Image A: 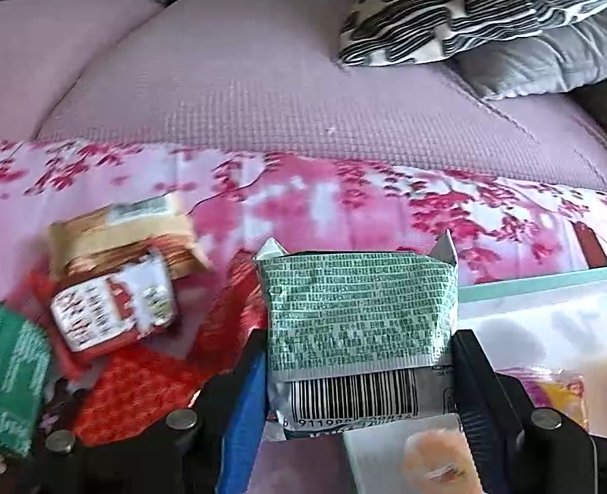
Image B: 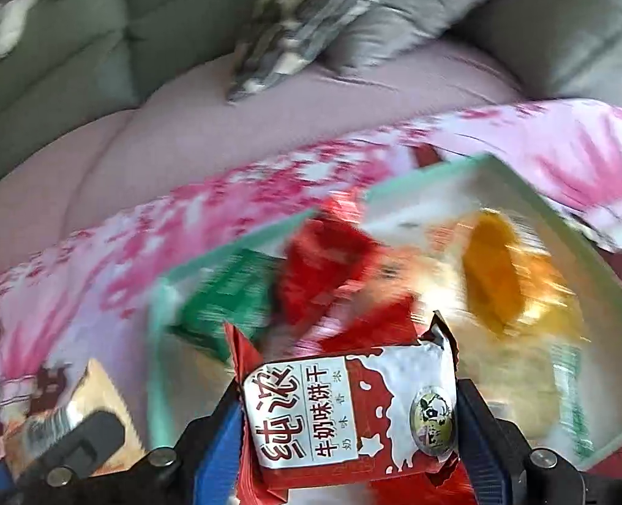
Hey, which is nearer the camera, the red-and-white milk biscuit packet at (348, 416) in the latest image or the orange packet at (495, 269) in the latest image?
the red-and-white milk biscuit packet
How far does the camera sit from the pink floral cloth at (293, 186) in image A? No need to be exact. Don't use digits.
thirty-one centimetres
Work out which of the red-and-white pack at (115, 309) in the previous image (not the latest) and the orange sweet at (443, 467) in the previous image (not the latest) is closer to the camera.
the orange sweet
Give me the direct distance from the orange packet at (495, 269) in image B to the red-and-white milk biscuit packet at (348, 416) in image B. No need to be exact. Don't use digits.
fourteen centimetres
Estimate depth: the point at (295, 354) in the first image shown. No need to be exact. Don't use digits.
eleven centimetres
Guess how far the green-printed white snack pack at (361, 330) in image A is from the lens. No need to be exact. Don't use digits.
eleven centimetres
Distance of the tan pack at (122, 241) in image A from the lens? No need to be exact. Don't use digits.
twenty-two centimetres
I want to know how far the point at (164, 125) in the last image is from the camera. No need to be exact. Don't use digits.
fifty-seven centimetres
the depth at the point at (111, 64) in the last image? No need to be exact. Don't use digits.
eighty-four centimetres
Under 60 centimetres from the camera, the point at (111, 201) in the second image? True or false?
true
